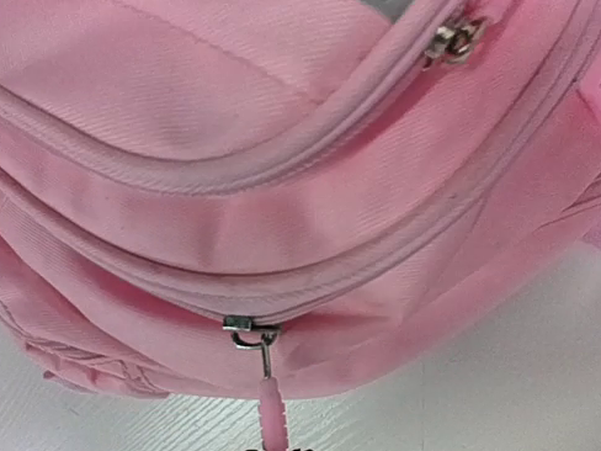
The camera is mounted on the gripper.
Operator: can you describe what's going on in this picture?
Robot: a pink fabric bag with curved zippers fills most of the view. it's resting on a pale, shiny surface, and a metal zipper pull with a pink tab hangs near the bottom.
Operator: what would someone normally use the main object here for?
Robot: carrying stuff around
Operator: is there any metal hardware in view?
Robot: yes, there is
Operator: closer one? the spot at column 283, row 248 / the spot at column 532, row 348
Robot: The spot at column 283, row 248
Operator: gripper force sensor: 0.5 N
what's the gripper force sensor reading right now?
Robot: the gripper force sensor reads 0.5 N.
Operator: farther from camera: the spot at column 540, row 269 than the slider at column 251, row 328?
Robot: Yes
